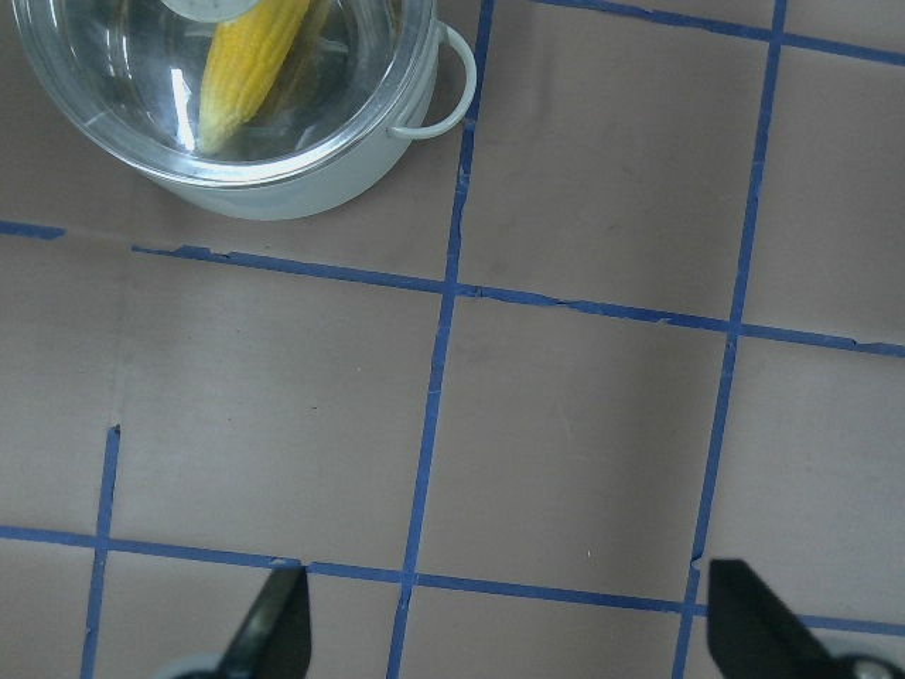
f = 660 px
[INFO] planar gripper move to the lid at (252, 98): 147 millimeters to the left / 185 millimeters up
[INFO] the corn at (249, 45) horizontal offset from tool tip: 143 millimeters to the left
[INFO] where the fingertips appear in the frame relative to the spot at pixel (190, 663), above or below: above
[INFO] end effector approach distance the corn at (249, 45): 281 millimeters
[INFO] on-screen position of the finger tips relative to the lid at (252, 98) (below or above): below
